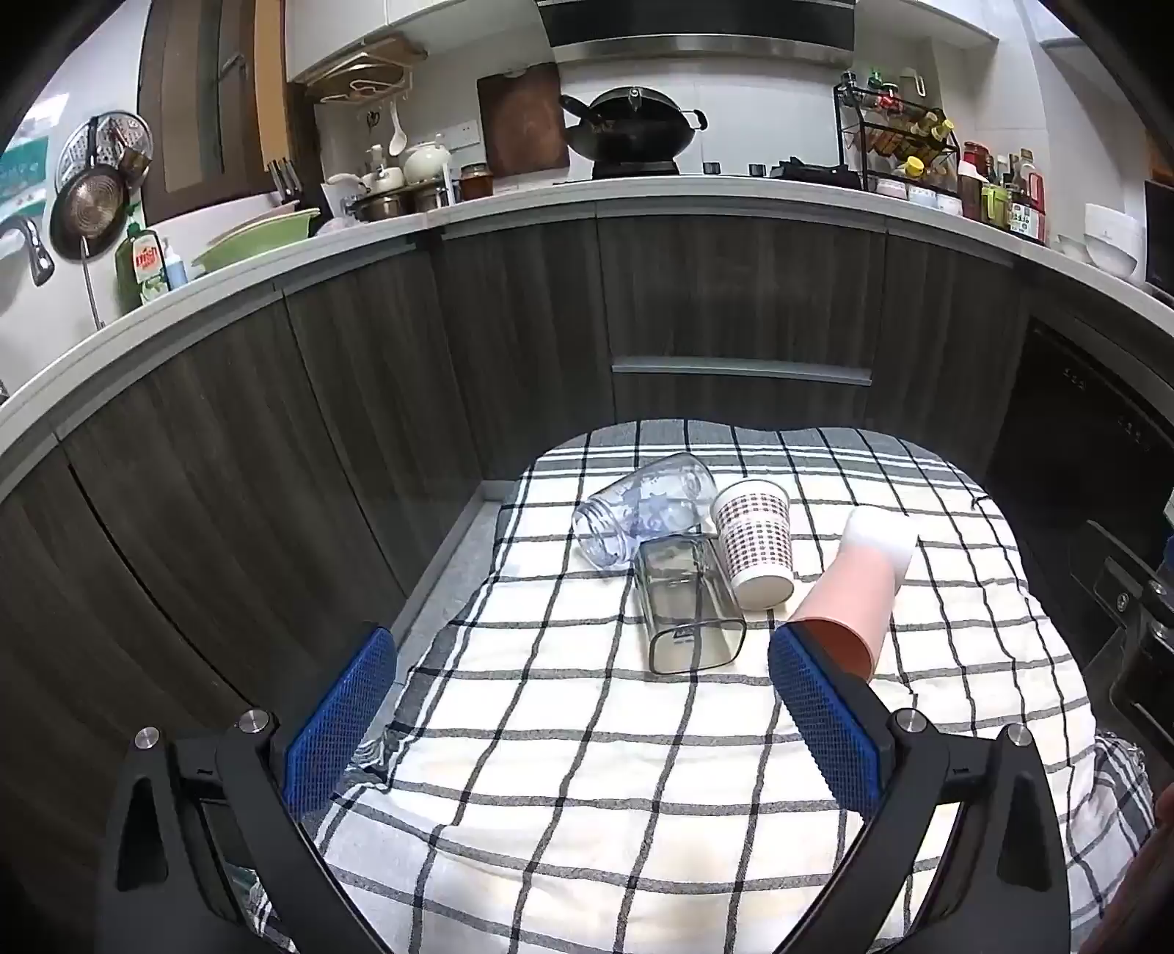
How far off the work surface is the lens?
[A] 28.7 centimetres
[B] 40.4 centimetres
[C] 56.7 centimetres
[A] 28.7 centimetres
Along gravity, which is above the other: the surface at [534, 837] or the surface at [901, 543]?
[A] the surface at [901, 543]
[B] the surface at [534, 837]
[A] the surface at [901, 543]
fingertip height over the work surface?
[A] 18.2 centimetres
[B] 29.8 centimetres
[A] 18.2 centimetres
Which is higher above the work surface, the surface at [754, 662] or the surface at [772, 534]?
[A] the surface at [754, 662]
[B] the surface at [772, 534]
[B] the surface at [772, 534]
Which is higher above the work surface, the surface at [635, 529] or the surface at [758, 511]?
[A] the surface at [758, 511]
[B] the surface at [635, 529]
[A] the surface at [758, 511]
